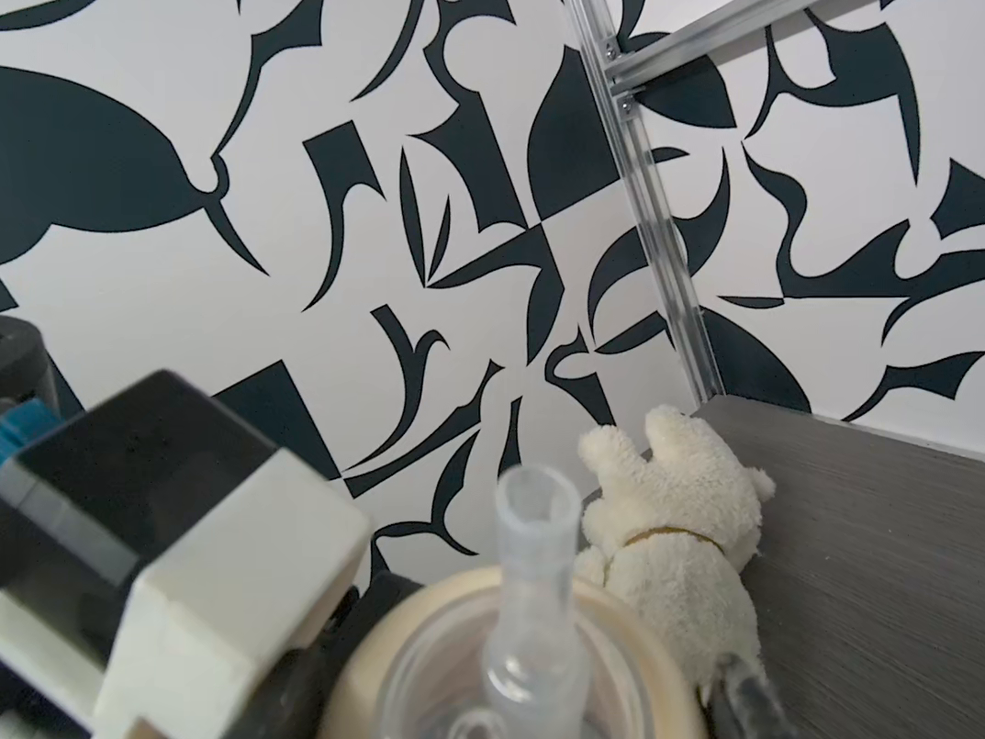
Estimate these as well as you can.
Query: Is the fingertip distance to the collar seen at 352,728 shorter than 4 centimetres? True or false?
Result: true
